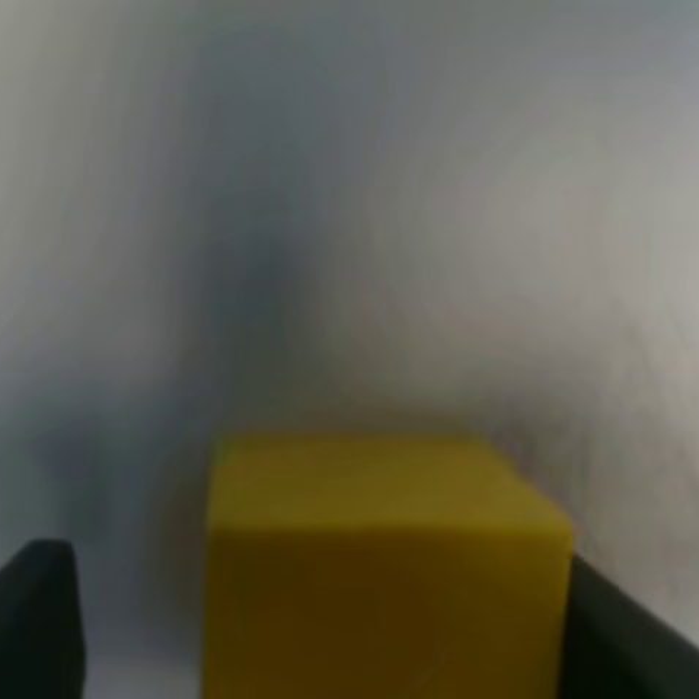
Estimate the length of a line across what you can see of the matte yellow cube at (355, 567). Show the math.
Real size ≈ 3.9 cm
Opposite edges: (207, 567), (570, 567)
Size in the image = 570 - 207 = 363 px
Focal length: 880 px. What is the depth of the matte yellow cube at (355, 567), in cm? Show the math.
Depth = focal length · real size / size in the image = 880 · 3.9 / 363 = 9.5 cm
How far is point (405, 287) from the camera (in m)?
0.133
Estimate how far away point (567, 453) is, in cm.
13.8
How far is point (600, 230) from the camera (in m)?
0.133
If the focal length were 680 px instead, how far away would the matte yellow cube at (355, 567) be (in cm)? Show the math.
Depth = focal length · real size / size in the image = 680 · 3.9 / 363 = 7.3 cm
